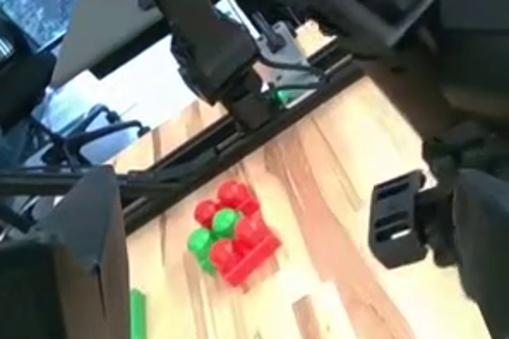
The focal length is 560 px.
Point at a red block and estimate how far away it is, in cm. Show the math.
Position in the image: (240, 252)
Edge pixels: (218, 272), (268, 228)
Size in pixels = √((268 - 218)² + (272 - 228)²) = 67 px
True size ≈ 6.3 cm
Depth = focal length · true size / size in pixels = 560 · 6.3 / 67 = 52.7 cm
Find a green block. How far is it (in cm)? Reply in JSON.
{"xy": [228, 216], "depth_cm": 55.8}
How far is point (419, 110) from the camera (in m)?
0.24
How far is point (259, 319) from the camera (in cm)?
50.0
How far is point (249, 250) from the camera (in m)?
0.54
